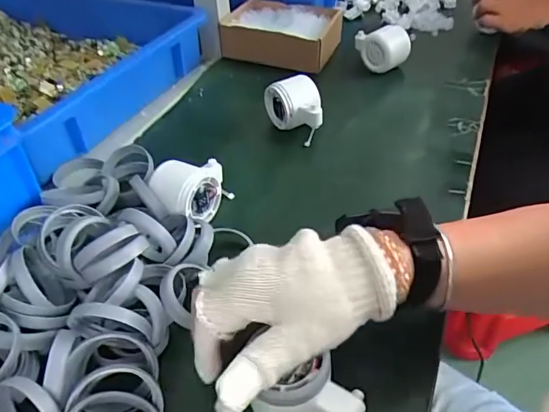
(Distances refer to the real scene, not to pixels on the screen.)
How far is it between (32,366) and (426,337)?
29.1 centimetres

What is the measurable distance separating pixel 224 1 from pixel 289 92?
320 millimetres

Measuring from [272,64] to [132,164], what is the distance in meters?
0.330

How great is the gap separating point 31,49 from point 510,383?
1054 mm

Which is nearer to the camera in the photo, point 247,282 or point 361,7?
point 247,282

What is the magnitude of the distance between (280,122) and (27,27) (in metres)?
0.571

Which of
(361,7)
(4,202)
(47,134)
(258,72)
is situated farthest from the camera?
(361,7)

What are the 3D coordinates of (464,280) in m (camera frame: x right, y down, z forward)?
(0.137, 0.054, 0.324)

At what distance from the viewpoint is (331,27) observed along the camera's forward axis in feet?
2.480

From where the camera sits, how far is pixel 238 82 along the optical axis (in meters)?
0.733

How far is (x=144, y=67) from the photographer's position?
598mm

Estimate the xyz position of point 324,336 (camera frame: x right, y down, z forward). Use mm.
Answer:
(31, 79, 278)

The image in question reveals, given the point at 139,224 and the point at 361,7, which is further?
the point at 361,7

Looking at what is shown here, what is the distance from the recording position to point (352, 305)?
0.279m

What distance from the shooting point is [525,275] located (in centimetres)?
32.3

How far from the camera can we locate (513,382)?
87.5 cm

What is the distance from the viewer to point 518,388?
0.873m

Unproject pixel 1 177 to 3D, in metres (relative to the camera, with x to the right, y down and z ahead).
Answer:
(-0.250, -0.026, 0.441)

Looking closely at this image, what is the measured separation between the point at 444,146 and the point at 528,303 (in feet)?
0.869

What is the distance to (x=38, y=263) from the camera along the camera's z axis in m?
0.407

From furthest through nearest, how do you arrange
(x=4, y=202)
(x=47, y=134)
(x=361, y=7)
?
(x=361, y=7), (x=47, y=134), (x=4, y=202)

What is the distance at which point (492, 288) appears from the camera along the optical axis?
0.327m

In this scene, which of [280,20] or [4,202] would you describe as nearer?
[4,202]
